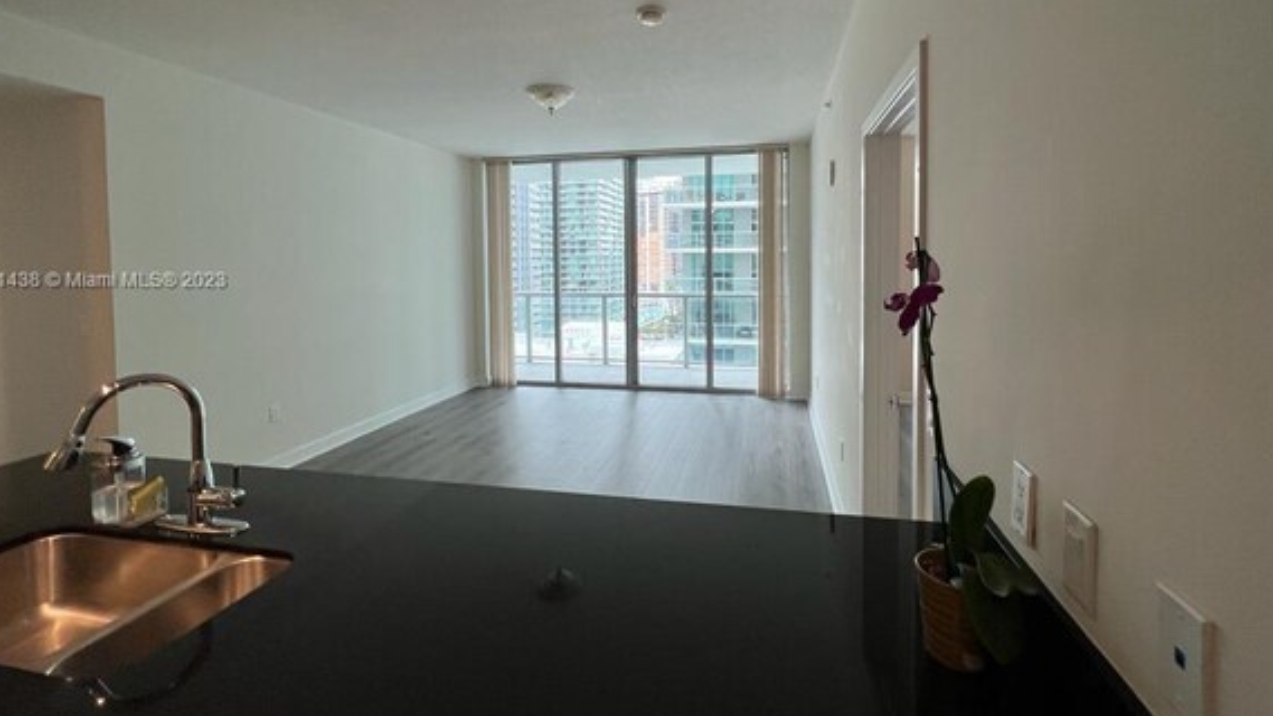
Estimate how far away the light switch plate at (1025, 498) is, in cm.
96.3
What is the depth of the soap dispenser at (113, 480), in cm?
134.8
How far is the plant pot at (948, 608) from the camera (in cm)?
82.9
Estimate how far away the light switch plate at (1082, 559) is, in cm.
79.4
